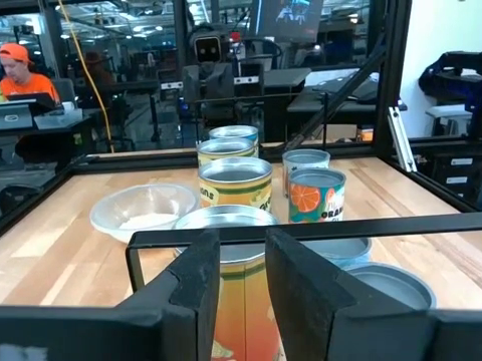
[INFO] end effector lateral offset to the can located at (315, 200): 10.3 centimetres right.
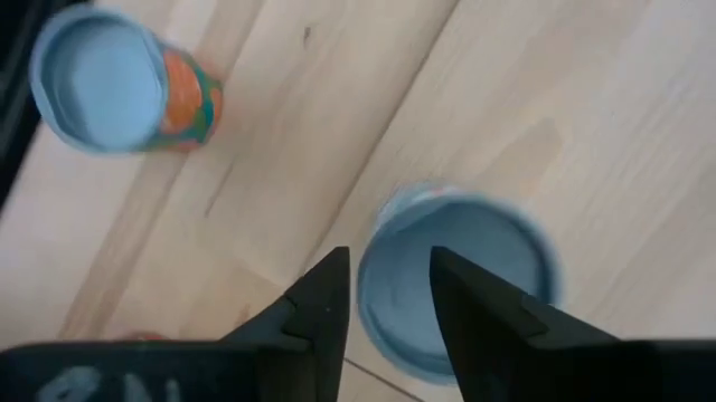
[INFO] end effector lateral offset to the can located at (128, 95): 11.4 centimetres left.
